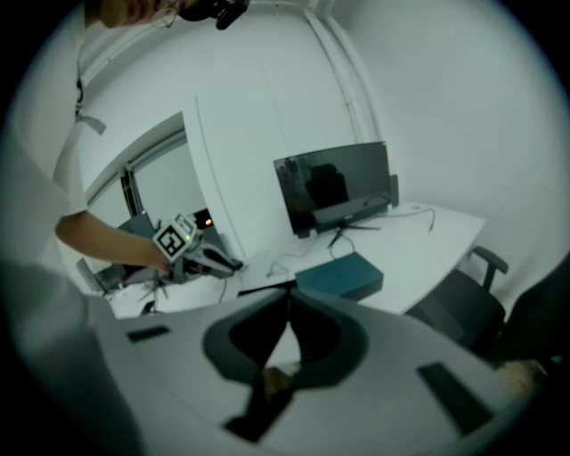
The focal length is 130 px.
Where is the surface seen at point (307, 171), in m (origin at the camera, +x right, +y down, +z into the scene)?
(0.092, -0.244, 0.575)

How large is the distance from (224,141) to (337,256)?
0.882m

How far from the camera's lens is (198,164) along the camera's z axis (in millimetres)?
672

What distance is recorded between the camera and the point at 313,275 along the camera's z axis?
0.414 metres

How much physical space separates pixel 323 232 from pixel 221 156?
0.783 meters

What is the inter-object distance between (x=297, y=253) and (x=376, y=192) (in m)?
0.554

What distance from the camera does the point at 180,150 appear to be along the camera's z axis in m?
0.800

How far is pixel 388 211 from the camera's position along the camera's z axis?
83.1 cm

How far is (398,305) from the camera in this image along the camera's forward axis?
0.901 ft

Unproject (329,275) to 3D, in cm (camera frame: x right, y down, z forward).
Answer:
(13.3, 15.5, 39.2)

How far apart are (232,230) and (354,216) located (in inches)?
30.89

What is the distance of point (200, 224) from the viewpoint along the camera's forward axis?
0.954 m

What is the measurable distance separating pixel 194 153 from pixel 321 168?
72.9 cm

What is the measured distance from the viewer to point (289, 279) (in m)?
0.525

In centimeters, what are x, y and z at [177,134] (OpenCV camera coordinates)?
(-82.2, -68.2, 72.5)

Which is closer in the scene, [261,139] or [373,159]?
[373,159]

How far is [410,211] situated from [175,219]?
118.8cm

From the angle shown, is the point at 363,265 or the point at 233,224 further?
the point at 233,224

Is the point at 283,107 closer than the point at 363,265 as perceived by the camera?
No

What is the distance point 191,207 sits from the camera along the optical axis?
0.927 meters

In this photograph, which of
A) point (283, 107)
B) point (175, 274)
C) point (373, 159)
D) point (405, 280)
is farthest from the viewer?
point (283, 107)

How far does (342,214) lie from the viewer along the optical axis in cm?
67.3

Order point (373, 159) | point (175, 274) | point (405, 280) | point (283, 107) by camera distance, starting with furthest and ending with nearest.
point (283, 107) → point (373, 159) → point (405, 280) → point (175, 274)
